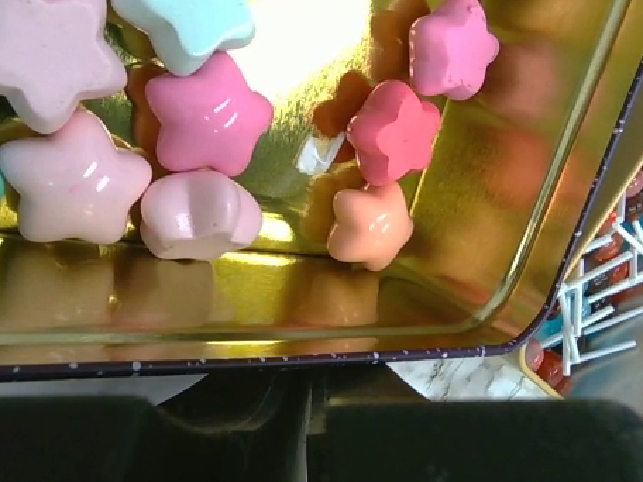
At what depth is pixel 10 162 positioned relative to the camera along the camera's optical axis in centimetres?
8.7

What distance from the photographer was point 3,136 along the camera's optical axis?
0.292ft

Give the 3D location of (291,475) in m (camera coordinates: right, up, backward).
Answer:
(-0.003, -0.021, -0.049)

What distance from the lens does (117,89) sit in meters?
0.088

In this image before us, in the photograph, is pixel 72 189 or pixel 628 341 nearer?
pixel 72 189

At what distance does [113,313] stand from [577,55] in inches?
3.91

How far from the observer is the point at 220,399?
0.250 feet

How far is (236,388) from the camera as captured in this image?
82 millimetres

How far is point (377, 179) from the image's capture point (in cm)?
12.2

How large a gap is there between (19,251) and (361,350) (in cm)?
6.1

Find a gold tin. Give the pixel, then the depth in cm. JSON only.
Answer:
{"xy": [302, 13], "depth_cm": 11.1}

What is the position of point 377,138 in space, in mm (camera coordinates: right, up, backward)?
(12, 21, -115)

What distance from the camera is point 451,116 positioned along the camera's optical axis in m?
0.130

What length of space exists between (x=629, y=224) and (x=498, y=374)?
7.7cm

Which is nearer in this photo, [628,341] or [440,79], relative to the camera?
[440,79]

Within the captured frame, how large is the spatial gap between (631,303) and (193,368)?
0.201 m

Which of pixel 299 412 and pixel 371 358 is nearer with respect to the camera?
pixel 299 412

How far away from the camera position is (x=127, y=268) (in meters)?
0.102
